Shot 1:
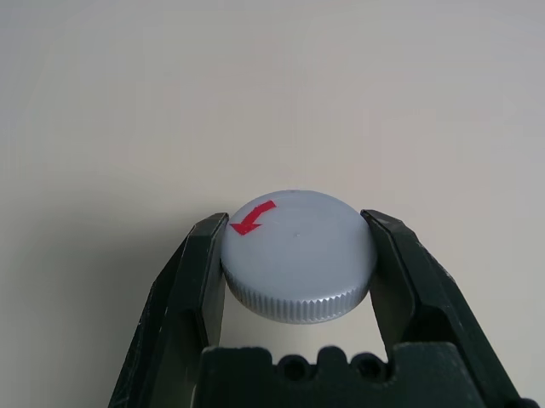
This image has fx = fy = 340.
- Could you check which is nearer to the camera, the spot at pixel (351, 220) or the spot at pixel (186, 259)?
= spot at pixel (186, 259)
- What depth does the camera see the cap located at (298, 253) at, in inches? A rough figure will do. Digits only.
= 4
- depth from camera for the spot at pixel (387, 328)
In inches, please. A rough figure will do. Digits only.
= 4
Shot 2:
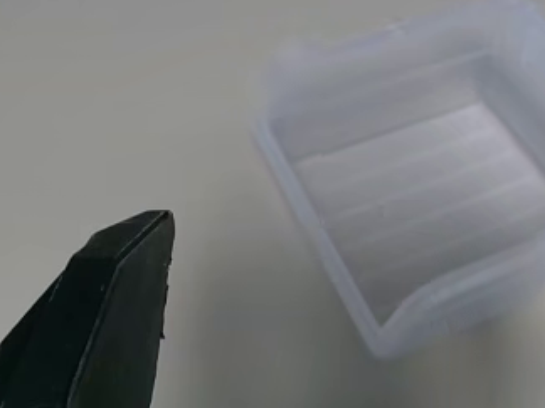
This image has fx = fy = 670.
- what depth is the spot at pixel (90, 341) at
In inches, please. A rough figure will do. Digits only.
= 3
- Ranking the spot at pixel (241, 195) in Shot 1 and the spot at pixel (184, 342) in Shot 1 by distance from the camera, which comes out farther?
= spot at pixel (241, 195) in Shot 1
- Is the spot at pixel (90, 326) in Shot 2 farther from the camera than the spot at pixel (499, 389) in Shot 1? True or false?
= True.
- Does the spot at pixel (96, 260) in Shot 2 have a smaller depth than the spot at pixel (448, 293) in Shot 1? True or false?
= False.
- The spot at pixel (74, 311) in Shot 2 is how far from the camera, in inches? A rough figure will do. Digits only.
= 4
